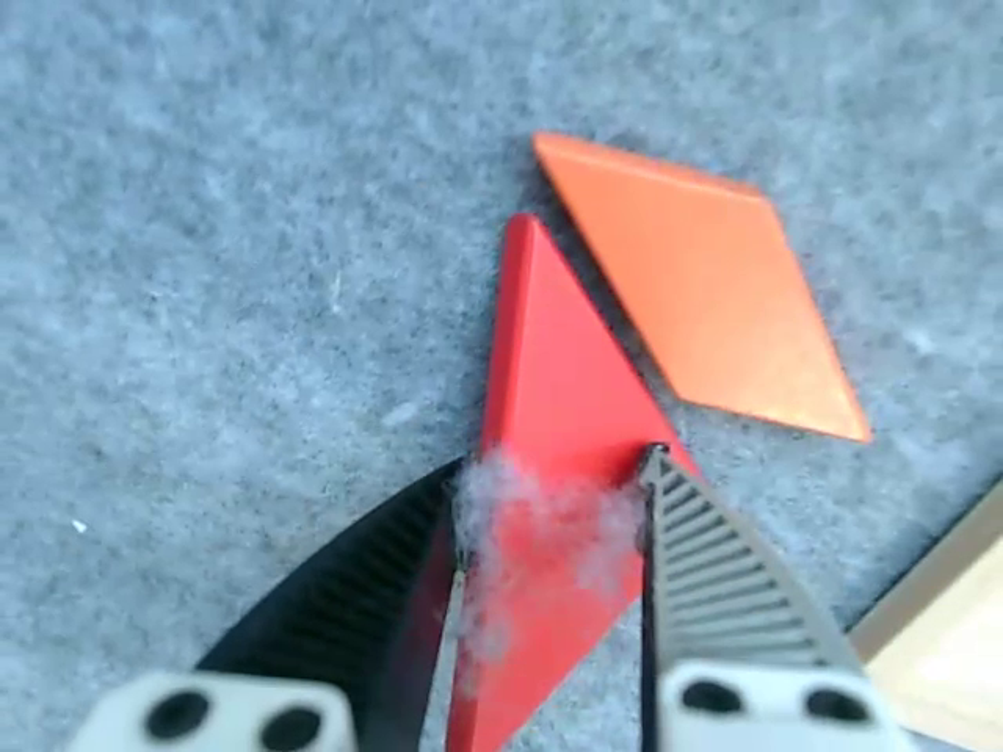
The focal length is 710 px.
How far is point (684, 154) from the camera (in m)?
0.096
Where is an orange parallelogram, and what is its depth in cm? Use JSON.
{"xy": [698, 289], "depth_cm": 10.6}
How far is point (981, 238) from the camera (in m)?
0.100
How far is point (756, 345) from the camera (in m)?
0.110
